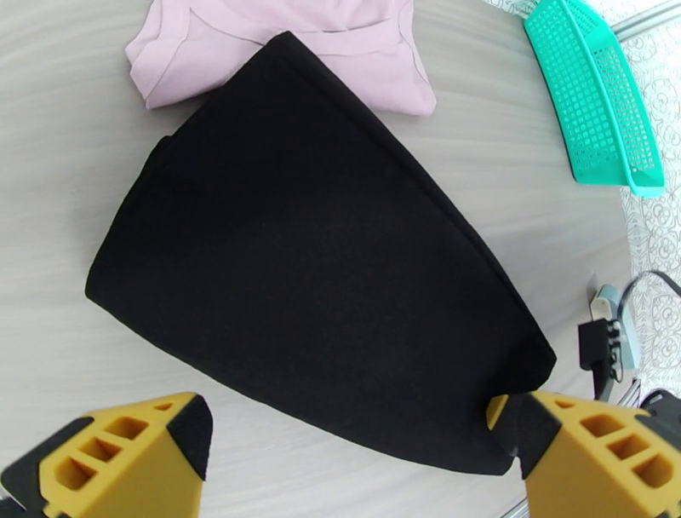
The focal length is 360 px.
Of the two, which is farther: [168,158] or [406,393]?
[406,393]

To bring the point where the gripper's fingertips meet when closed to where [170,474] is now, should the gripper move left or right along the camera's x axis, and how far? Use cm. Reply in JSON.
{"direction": "left", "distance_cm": 4.9}

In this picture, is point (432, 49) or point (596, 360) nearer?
point (596, 360)

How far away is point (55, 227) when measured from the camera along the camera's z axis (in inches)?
6.93

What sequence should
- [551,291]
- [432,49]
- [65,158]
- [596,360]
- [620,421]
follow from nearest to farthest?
[620,421] → [65,158] → [596,360] → [432,49] → [551,291]

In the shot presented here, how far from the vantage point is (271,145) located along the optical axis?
0.24m

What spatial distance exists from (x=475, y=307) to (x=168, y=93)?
1.028 feet

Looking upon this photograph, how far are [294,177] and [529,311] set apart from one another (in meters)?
0.29

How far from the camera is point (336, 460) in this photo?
247 millimetres

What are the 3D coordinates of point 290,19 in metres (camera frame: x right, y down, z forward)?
(-0.055, -0.198, 0.254)

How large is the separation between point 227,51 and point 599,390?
1.390 feet

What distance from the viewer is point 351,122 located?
27.0 centimetres

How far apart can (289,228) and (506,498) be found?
1.359 ft

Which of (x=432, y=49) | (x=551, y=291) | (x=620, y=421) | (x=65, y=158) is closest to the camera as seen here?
(x=620, y=421)

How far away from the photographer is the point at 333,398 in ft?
0.81

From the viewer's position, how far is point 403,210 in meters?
0.29

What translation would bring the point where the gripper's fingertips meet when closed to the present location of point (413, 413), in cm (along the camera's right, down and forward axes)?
(4.7, 8.9, 18.7)

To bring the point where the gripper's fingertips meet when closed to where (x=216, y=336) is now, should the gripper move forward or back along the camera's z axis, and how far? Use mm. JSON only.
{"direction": "forward", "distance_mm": 126}

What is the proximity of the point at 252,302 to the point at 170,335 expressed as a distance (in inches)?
2.39

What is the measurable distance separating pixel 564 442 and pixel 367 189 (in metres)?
0.23

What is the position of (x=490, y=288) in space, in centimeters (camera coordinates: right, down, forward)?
(13.1, 3.6, 32.6)

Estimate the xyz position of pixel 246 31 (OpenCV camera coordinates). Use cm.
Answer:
(-8.6, -17.3, 23.3)

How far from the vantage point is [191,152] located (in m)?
0.21

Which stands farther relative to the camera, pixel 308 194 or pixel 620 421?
pixel 308 194

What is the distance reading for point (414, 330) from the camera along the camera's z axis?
28.5cm

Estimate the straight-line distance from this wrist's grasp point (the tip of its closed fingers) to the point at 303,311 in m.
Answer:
0.16

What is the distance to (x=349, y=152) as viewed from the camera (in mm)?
268
